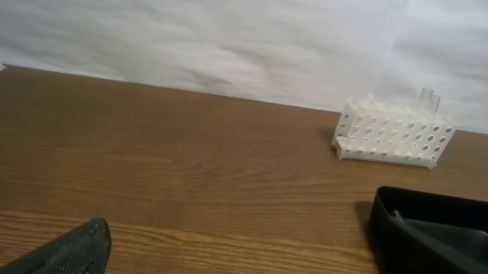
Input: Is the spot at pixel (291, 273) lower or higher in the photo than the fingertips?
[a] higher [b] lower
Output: b
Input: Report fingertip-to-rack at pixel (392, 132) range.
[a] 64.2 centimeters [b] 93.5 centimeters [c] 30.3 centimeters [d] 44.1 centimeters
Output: d
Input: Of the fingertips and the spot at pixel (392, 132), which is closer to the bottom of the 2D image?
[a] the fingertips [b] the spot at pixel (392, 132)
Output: a
